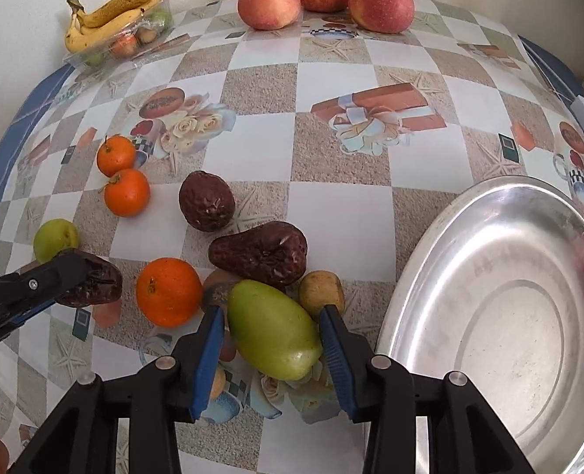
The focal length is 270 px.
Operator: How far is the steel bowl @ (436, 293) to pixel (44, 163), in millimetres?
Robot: 431 mm.
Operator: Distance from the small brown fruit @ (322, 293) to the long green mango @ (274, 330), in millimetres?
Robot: 33 mm.
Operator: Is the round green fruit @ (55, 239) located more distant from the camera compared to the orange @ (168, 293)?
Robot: Yes.
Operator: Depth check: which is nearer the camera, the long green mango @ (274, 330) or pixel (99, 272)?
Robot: The long green mango @ (274, 330).
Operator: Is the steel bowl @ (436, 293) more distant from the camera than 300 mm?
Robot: No.
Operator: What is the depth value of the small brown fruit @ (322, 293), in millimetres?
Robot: 128 mm.
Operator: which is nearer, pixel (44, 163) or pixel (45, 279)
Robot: Pixel (45, 279).
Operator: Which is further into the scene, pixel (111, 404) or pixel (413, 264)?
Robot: Pixel (413, 264).
